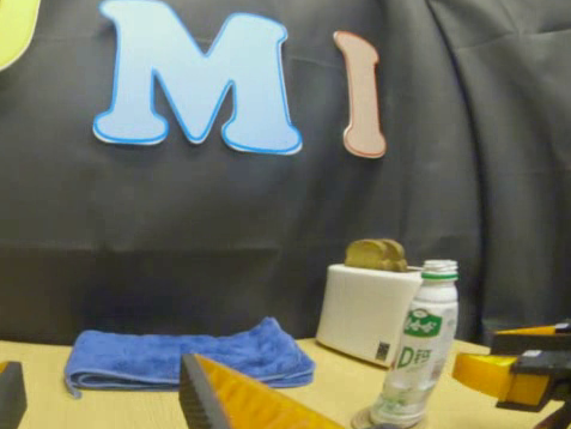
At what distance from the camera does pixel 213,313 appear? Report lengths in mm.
Around 637 millimeters.
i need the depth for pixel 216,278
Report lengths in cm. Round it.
64 centimeters.
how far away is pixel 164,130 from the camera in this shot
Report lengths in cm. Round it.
59 centimeters.
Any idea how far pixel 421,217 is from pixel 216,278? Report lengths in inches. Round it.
It's about 22 inches.
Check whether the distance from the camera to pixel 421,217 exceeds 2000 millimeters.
Nope.
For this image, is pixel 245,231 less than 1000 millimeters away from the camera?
Yep.
